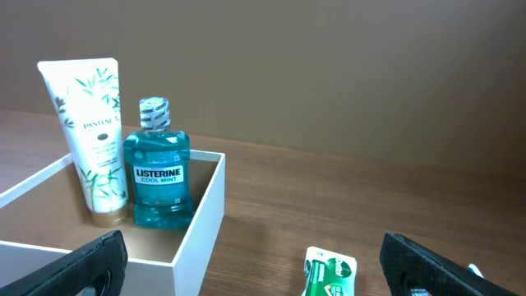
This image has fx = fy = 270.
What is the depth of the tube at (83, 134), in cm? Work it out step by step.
True size ≈ 18.1 cm
Edges: (77, 60), (89, 209)
Size in pixels = √((89 - 77)² + (209 - 60)²) = 149 px
Depth = focal length × true size / size in pixels = 270 × 18.1 / 149 = 32.8 cm
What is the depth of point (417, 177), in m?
0.554
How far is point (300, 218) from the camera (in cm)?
40.5
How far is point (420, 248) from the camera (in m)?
0.078
